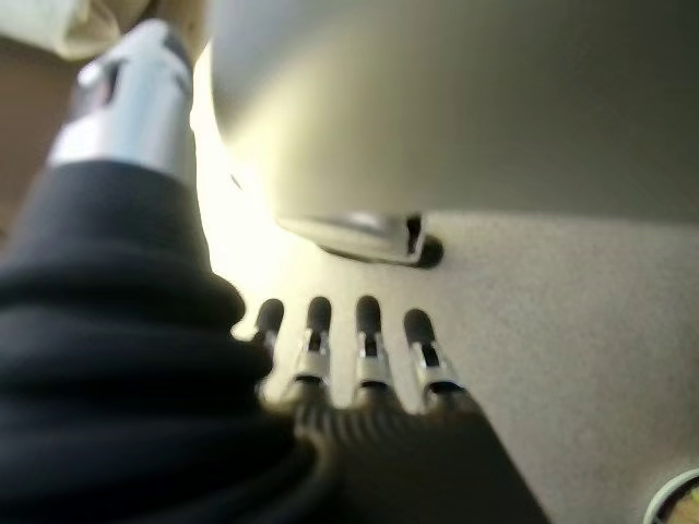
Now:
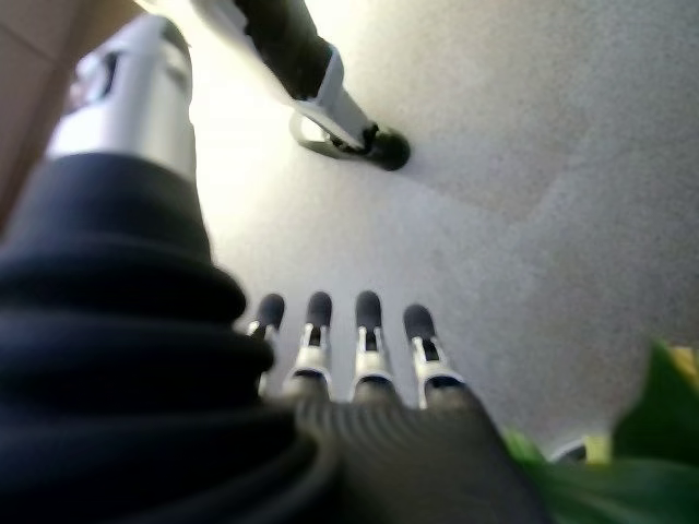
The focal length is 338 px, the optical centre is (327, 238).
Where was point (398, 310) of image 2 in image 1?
hidden
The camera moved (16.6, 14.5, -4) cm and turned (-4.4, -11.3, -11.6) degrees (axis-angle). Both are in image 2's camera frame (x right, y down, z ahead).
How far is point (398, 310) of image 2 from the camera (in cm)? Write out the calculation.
In image 1: hidden, so can't triangulate
Depth by eye ~ 50.2 cm
